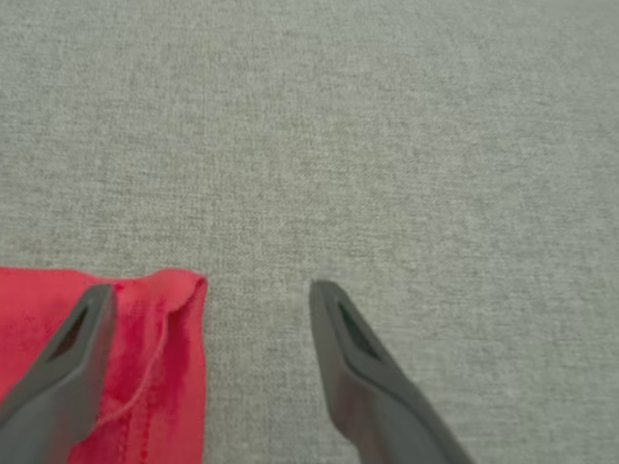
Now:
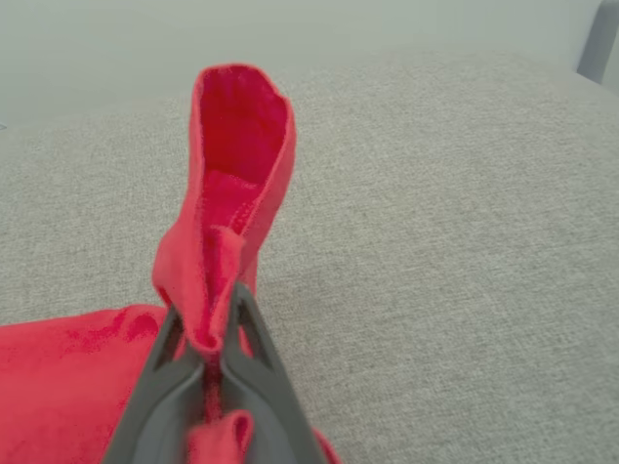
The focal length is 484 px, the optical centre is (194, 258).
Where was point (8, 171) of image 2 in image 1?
out of view
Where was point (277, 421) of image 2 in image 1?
on the gripper
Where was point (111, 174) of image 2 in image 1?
[171, 148]
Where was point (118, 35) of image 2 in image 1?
out of view
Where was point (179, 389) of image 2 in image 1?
on the gripper
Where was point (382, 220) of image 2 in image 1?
out of view
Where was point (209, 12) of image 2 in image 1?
out of view
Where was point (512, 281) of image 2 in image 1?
out of view
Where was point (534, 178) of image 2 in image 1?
out of view
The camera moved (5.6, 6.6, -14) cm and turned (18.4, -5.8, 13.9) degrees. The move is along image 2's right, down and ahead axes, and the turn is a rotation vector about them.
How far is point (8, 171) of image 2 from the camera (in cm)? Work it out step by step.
Match in image 1: out of view, so can't triangulate
Depth ≈ 31.9 cm
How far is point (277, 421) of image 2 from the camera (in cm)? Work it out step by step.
Match in image 1: it moves with the camera, so can't triangulate
Depth ≈ 6.9 cm
